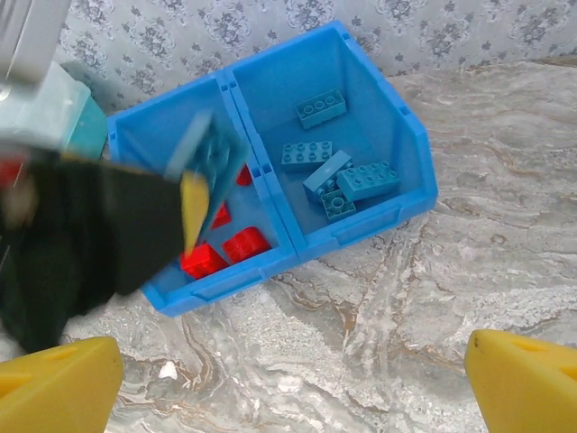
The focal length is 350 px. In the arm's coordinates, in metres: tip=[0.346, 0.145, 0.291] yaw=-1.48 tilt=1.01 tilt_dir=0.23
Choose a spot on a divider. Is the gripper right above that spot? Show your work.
Divider: pixel (257, 166)
Going straight down, the gripper lands at: (361, 409)
Error right in the picture ≈ -0.065 m
Error up in the picture ≈ 0.201 m
Picture right, in the arm's axes = (cos(yaw), sin(yaw)) = (cos(-1.48), sin(-1.48)) = (0.091, -0.996)
Picture up, in the arm's axes = (-sin(yaw), cos(yaw)) = (0.996, 0.091)
Move = error right × picture right + error up × picture up = -0.065 × (0.091, -0.996) + 0.201 × (0.996, 0.091) = (0.194, 0.083) m
Target = tip + move = (0.346, 0.145) + (0.194, 0.083) = (0.540, 0.228) m
Length of the move = √(0.194² + 0.083²) = 0.211 m
Lined up (within 0.02 m)? 0.211 ≥ 0.02, so no
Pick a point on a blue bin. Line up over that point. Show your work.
Blue bin: pixel (410, 193)
Going straight down, the gripper lands at: (361, 409)
Error right in the picture ≈ 0.076 m
Error up in the picture ≈ 0.185 m
Picture right, in the arm's axes = (cos(yaw), sin(yaw)) = (cos(-1.48), sin(-1.48)) = (0.091, -0.996)
Picture up, in the arm's axes = (-sin(yaw), cos(yaw)) = (0.996, 0.091)
Move = error right × picture right + error up × picture up = 0.076 × (0.091, -0.996) + 0.185 × (0.996, 0.091) = (0.191, -0.059) m
Target = tip + move = (0.346, 0.145) + (0.191, -0.059) = (0.537, 0.086) m
Length of the move = √(0.191² + (-0.059)²) = 0.200 m
Lined up to begin with (within 0.02 m)? 0.200 ≥ 0.02, so no
